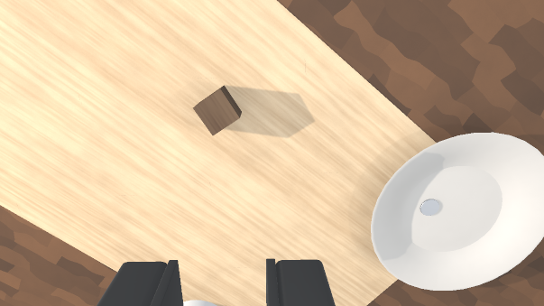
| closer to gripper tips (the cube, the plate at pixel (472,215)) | cube |
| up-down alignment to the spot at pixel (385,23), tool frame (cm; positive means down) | -8.3 |
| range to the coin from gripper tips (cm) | 35.6 |
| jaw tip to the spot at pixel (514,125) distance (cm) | 39.2 |
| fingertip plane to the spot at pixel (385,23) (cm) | 27.3 |
